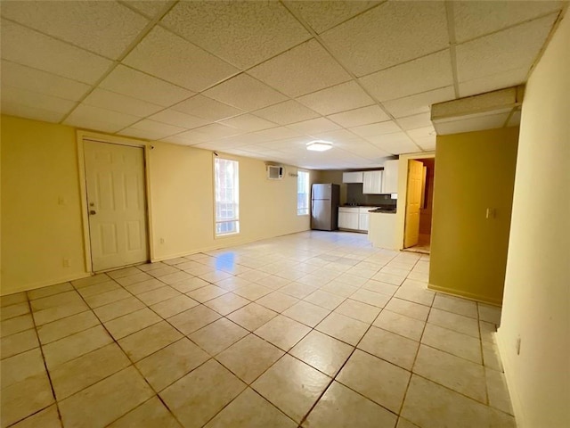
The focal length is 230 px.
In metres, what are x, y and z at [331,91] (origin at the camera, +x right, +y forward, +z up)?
(0.42, 2.05, 1.10)

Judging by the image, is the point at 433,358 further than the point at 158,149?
No

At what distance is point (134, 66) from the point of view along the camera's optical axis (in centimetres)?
168

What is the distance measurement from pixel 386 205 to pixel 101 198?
25.3 feet

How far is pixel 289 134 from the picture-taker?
139 inches

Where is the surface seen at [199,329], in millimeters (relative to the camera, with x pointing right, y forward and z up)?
(-824, 2205, -1118)

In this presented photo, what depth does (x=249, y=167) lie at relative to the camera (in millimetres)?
6035

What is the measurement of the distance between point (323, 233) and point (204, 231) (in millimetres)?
4106

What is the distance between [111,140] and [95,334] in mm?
2976

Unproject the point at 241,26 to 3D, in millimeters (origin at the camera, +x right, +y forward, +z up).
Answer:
(-238, 1253, 1032)

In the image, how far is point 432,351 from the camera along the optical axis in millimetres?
1903

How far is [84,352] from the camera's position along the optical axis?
188cm

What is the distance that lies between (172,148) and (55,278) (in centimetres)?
272

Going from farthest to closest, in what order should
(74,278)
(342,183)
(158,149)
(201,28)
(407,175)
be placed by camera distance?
1. (342,183)
2. (407,175)
3. (158,149)
4. (74,278)
5. (201,28)

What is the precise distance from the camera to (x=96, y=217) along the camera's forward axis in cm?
364

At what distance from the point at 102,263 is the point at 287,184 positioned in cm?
503

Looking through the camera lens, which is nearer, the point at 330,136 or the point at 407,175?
the point at 330,136

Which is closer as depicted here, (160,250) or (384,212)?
(160,250)

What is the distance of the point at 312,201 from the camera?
8406 millimetres

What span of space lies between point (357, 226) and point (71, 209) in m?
7.16

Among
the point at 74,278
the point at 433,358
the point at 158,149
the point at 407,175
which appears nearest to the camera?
the point at 433,358

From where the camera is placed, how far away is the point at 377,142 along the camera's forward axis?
4031mm

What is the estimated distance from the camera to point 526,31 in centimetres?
125
